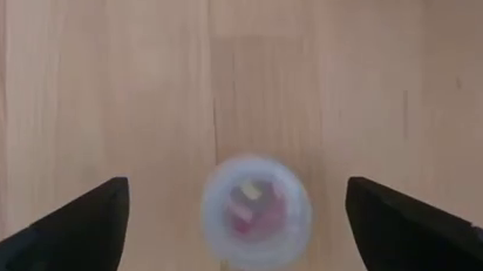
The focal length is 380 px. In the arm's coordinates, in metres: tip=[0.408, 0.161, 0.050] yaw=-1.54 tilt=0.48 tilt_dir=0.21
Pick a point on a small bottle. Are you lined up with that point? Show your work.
Small bottle: pixel (254, 203)
Spot straight below the gripper: (247, 198)
Offset right in the picture ≈ 0.002 m
Offset up in the picture ≈ -0.001 m
Picture right, in the arm's axes = (cos(yaw), sin(yaw)) = (cos(-1.54), sin(-1.54)) = (0.031, -1.000)
Picture up, in the arm's axes = (-sin(yaw), cos(yaw)) = (1.000, 0.031)
Move = offset right * picture right + offset up * picture up = 0.002 * (0.031, -1.000) + (-0.001) * (1.000, 0.031) = (-0.001, -0.002) m
Target = tip + move = (0.408, 0.161) + (-0.001, -0.002) = (0.407, 0.159) m
Distance to move = sqrt((-0.001)^2 + (-0.002)^2) = 0.002 m
Lined up (within 0.02 m)? 0.002 < 0.02, so yes
